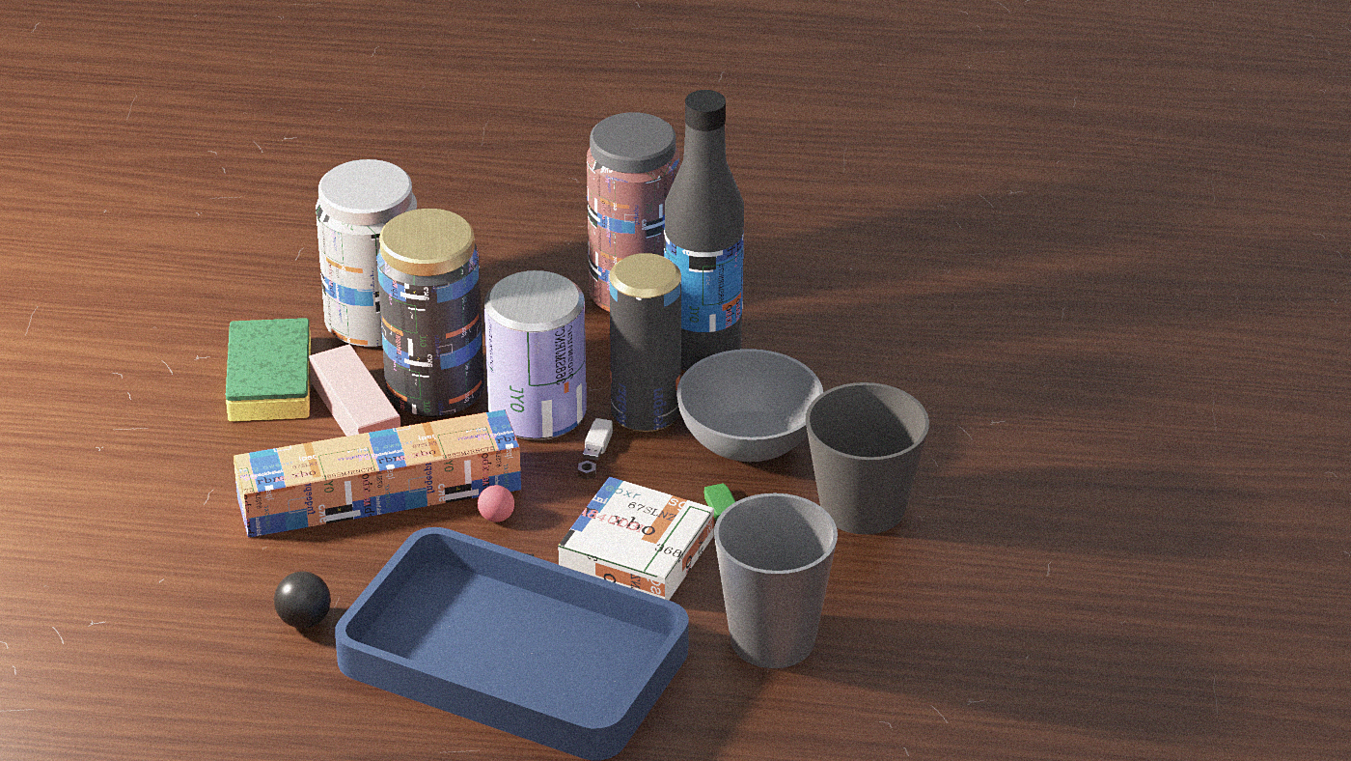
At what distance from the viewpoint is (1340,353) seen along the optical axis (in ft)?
8.340

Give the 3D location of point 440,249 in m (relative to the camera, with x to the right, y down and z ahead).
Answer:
(-0.173, -0.096, 2.395)

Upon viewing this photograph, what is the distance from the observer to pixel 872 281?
8.581ft

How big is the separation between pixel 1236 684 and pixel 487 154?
2.781 ft

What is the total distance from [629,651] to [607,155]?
42.2cm

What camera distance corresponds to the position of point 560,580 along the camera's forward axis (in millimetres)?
2296

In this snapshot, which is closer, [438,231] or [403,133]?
[438,231]

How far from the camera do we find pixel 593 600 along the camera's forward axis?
229.2 cm

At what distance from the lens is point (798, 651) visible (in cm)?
225.3

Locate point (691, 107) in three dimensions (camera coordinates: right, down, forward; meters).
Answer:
(0.012, -0.200, 2.394)

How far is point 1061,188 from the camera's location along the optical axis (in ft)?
8.922

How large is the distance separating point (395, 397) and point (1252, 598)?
2.156ft

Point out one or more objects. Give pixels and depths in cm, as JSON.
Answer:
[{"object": "block", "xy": [351, 392], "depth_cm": 245.4}, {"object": "bottle", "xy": [706, 234], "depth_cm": 243.9}]

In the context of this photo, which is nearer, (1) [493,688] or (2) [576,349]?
(1) [493,688]

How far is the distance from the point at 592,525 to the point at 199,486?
304 mm

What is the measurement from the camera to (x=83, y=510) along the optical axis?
7.839ft

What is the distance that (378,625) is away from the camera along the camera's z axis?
2.287 metres

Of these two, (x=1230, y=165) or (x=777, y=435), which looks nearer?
(x=777, y=435)
